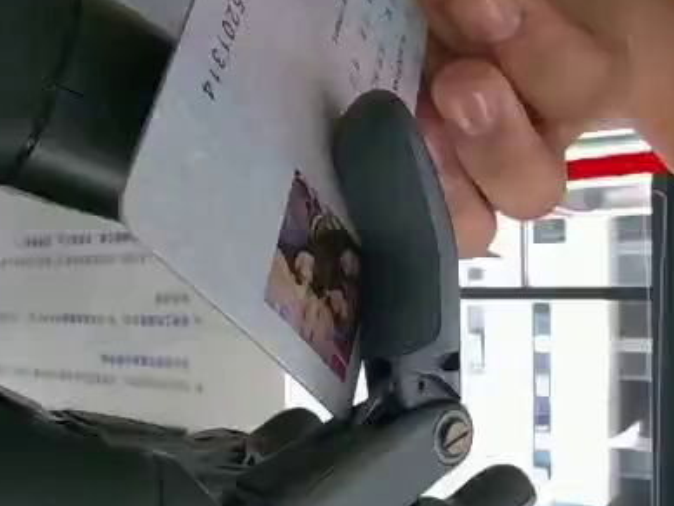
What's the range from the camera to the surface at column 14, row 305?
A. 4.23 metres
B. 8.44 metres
A. 4.23 metres
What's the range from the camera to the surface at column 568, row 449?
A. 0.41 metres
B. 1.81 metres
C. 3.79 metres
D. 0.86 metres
C. 3.79 metres
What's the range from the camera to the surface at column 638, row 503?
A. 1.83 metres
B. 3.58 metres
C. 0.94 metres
B. 3.58 metres
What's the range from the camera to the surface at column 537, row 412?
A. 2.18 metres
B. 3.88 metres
B. 3.88 metres
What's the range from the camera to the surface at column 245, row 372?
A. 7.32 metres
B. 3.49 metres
B. 3.49 metres
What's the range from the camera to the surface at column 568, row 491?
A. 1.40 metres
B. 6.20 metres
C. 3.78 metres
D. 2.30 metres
C. 3.78 metres
